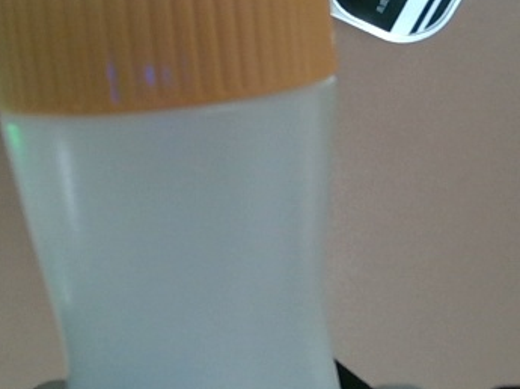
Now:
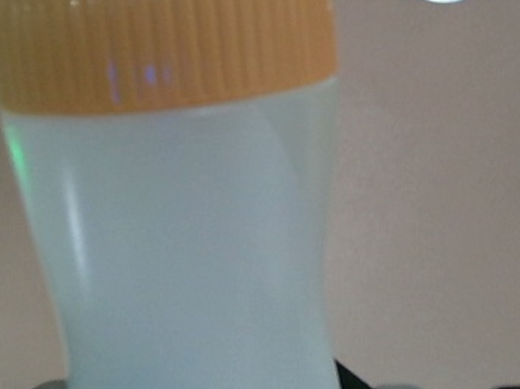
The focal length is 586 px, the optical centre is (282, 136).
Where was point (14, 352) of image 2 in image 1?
out of view
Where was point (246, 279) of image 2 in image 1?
moved
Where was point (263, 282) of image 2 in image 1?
moved
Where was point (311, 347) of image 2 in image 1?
on the gripper
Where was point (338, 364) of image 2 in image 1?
on the gripper
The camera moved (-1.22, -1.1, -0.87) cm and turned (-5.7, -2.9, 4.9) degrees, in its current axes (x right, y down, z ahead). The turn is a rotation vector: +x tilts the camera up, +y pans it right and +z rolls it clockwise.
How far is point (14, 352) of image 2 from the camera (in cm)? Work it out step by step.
Match in image 1: out of view, so can't triangulate
Depth ~ 45.6 cm
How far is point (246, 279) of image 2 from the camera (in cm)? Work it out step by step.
Match in image 1: it moved, so can't triangulate
Depth ~ 9.4 cm
